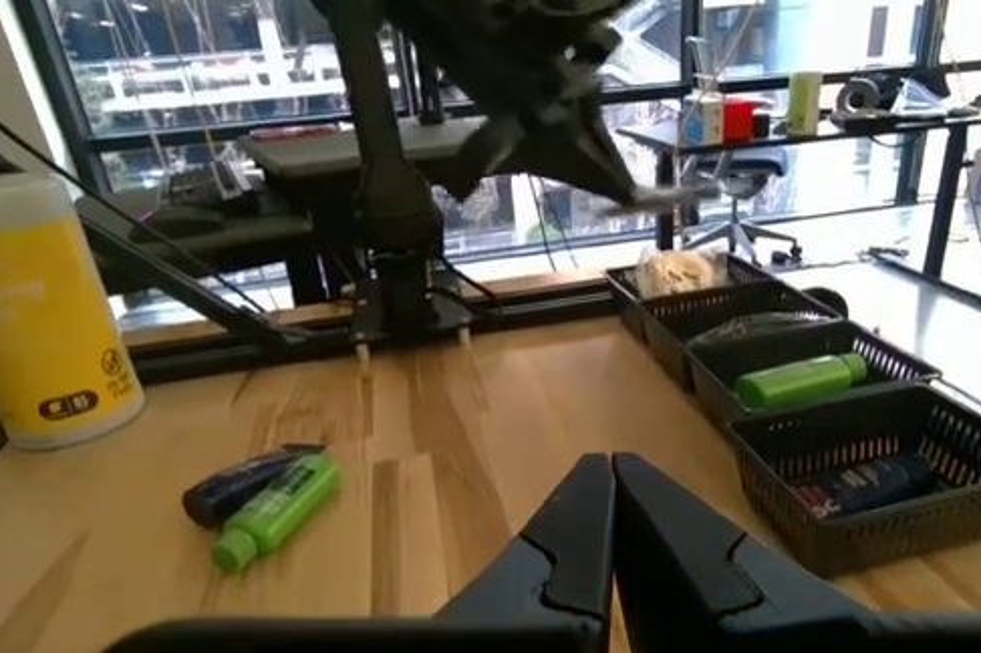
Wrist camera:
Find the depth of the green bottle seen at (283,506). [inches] 16.6 in
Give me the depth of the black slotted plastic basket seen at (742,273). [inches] 27.9 in
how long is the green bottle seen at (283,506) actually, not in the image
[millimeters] 97 mm
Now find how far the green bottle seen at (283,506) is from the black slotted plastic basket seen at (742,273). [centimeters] 51.1 cm
